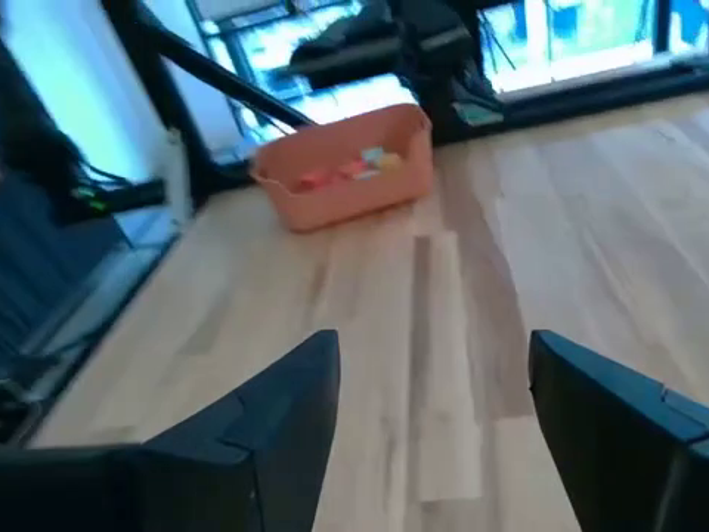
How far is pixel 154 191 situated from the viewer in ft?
2.589

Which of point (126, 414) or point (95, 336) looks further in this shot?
point (95, 336)

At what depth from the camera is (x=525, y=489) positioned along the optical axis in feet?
0.841

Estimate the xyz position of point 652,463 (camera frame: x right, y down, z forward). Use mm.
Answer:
(39, 26, 60)

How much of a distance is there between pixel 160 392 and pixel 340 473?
0.192 metres

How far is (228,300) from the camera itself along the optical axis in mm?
497

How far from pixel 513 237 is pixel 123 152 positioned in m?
3.114

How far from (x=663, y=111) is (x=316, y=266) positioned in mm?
470

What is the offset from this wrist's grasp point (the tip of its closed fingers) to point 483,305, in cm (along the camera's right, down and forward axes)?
(8.6, 1.3, 27.6)

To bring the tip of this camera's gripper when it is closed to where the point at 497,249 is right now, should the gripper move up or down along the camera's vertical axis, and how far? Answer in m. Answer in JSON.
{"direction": "up", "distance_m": 0.035}

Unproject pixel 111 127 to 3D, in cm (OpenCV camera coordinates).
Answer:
(-143.9, -82.3, 297.9)

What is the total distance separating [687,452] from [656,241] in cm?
39.5

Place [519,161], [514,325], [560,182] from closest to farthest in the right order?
[514,325] < [560,182] < [519,161]

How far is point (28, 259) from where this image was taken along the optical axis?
230.7 cm

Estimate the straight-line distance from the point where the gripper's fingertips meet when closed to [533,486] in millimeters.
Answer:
197

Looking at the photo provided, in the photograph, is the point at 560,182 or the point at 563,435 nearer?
the point at 563,435

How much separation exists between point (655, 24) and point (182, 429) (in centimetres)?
276.6

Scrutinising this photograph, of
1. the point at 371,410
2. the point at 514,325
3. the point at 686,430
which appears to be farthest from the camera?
the point at 514,325

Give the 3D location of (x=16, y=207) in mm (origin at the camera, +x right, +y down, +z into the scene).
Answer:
(-1525, -265, 2299)

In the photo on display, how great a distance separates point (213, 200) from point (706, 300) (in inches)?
24.78

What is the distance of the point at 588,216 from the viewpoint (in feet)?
1.439

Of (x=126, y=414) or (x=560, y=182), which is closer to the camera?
(x=126, y=414)

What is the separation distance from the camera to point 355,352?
0.383 metres

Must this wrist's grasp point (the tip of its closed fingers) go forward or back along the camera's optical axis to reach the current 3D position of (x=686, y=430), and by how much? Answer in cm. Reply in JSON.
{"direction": "back", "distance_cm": 4.9}

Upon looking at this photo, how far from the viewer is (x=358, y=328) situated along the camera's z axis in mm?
405

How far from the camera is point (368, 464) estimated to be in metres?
0.299

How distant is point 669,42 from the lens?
2185 millimetres
